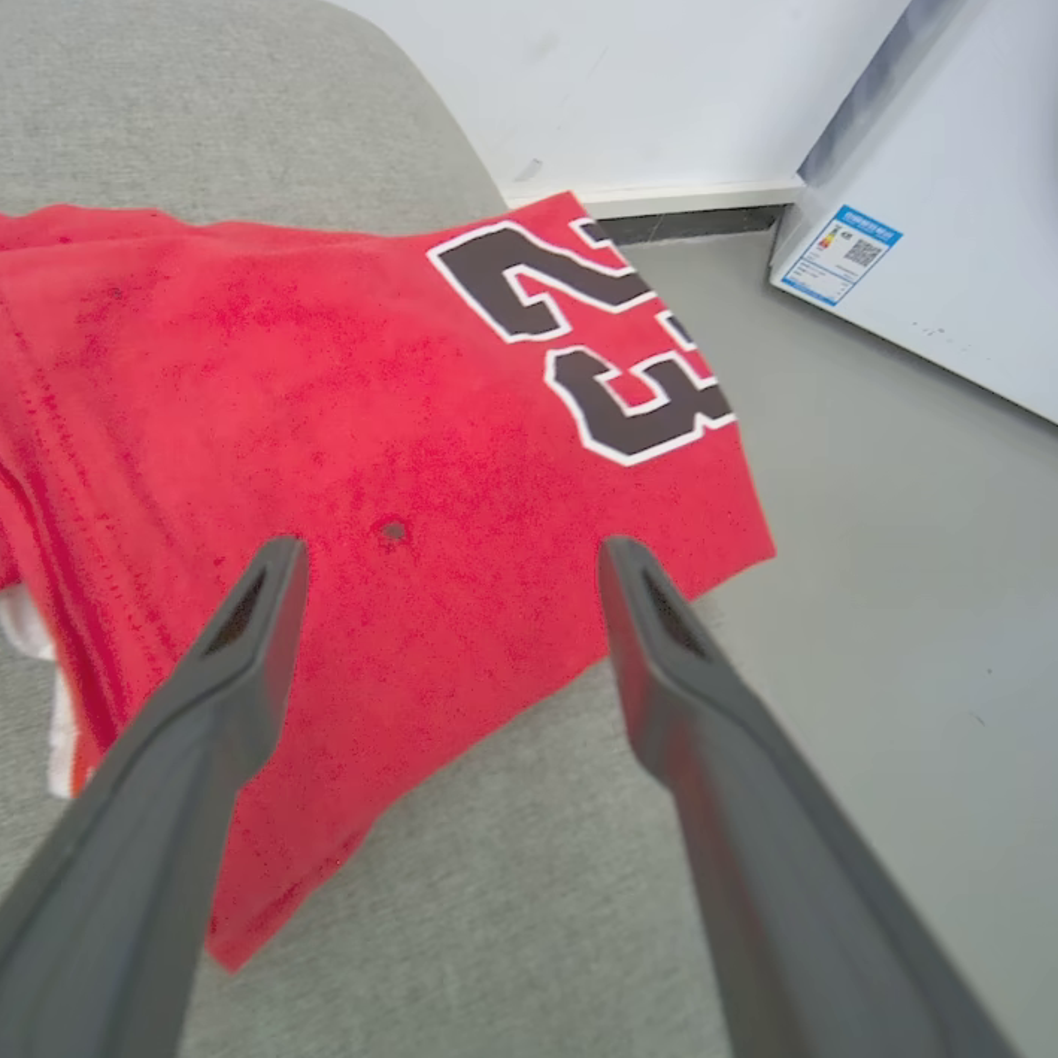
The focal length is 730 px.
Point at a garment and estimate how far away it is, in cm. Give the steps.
Location: (326, 436)
Edge pixels: (93, 209), (496, 730)
Size in pixels = sqrt((496 - 93)^2 + (730 - 209)^2) = 659 px
Physical size: about 18.7 cm
Distance = focal length * physical size / size in pixels = 730 * 18.7 / 659 = 20.7 cm
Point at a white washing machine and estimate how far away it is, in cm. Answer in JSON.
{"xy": [1055, 285], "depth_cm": 72.8}
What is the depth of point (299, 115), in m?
0.305
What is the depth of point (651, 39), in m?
0.627
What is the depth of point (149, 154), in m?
0.263
